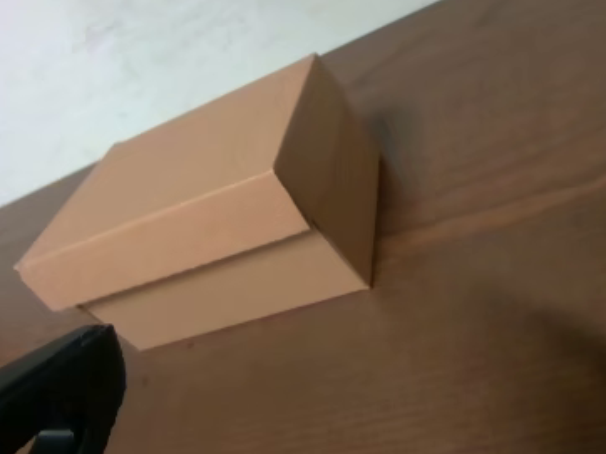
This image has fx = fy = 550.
Does the end effector need a leftward or rightward shift to align with the tan box at 208,235? Return JSON.
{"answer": "left"}
How far ahead of your fingertips is the tan box at 208,235, counting only the way the gripper faces? In inches, please. Return JSON.
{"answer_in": 7.1}
